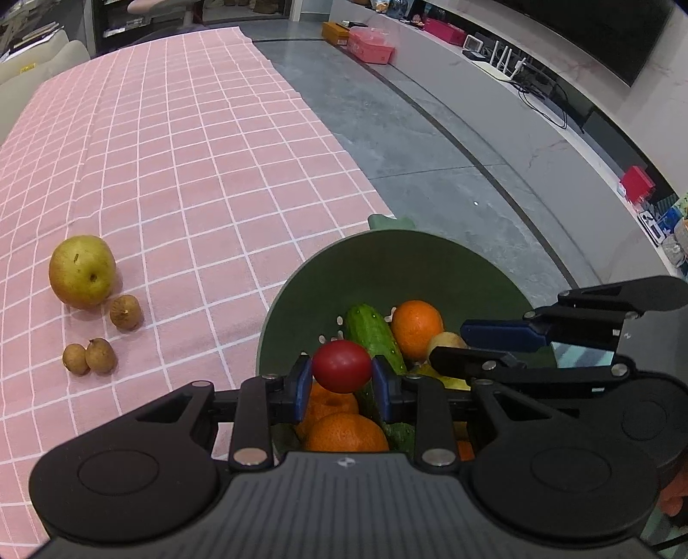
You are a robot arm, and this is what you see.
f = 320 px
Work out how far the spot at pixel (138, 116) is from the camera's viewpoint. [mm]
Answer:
365 mm
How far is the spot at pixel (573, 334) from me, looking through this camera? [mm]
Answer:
136 mm
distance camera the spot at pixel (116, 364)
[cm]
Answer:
20.1 cm
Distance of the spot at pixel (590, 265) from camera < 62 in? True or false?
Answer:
true
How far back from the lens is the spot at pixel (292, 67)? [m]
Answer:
1.429 m
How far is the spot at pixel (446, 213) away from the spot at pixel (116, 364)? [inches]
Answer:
38.9 in
